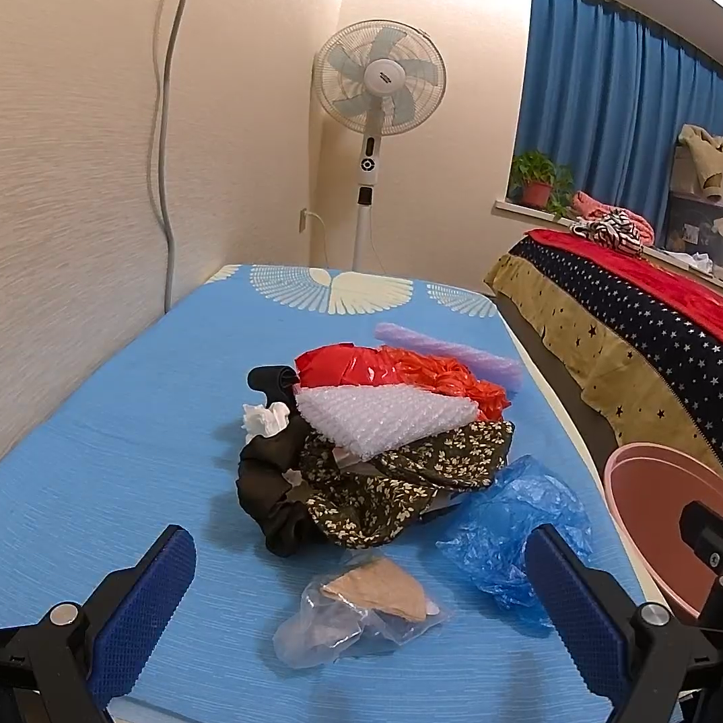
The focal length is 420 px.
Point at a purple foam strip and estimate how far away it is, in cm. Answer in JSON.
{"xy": [484, 362], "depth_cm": 35.9}
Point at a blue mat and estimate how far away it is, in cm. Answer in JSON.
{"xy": [79, 483], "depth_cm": 23.6}
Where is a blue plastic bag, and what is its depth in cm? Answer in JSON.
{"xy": [516, 530], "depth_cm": 22.6}
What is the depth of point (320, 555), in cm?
22.7
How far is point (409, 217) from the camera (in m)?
1.588
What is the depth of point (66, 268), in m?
0.286
